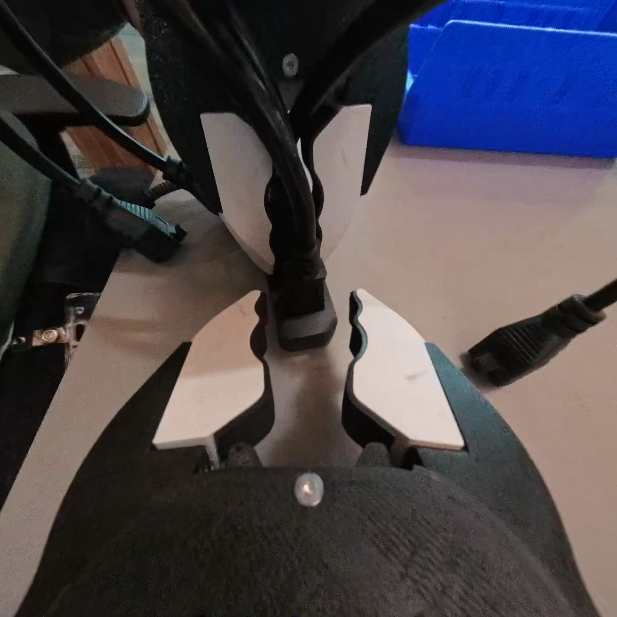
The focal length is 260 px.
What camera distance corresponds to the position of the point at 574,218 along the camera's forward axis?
0.258 m

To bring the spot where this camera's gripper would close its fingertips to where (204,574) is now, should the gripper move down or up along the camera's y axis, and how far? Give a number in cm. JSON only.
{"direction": "down", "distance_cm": 4.9}

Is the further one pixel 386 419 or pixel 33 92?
pixel 33 92

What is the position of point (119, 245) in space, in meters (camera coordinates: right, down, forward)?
(-0.138, -0.046, 0.189)

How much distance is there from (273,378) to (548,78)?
0.367 metres

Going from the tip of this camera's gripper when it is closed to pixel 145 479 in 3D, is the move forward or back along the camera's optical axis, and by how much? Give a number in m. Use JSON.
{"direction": "back", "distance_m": 0.090}

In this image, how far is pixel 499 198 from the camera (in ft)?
0.876

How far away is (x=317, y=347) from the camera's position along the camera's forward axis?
0.178 metres

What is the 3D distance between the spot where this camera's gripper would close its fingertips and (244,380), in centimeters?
7.6

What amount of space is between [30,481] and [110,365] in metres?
0.064

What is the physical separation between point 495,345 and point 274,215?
153 millimetres

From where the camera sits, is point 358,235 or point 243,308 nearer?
point 243,308

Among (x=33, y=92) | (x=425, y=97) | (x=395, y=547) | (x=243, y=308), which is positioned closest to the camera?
(x=395, y=547)

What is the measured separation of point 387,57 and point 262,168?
62 millimetres

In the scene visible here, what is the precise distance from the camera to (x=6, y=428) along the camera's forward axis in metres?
0.176

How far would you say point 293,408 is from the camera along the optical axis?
15.9 centimetres

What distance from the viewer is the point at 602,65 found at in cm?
23.2

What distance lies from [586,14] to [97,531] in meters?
0.658

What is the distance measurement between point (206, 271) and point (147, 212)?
0.181 feet

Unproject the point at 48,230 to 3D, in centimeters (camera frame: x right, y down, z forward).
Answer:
(-23.5, -7.0, 23.4)

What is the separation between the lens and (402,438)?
63 millimetres

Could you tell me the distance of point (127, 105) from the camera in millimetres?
330

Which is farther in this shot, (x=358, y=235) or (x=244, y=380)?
(x=358, y=235)

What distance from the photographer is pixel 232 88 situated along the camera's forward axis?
8.4 cm

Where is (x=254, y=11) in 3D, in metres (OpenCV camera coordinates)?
(-0.016, -0.091, 0.079)

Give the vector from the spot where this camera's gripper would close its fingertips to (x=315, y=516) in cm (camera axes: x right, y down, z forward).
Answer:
(0.1, 4.5, -9.8)

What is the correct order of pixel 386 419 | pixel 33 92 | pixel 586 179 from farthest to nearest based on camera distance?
pixel 33 92, pixel 586 179, pixel 386 419
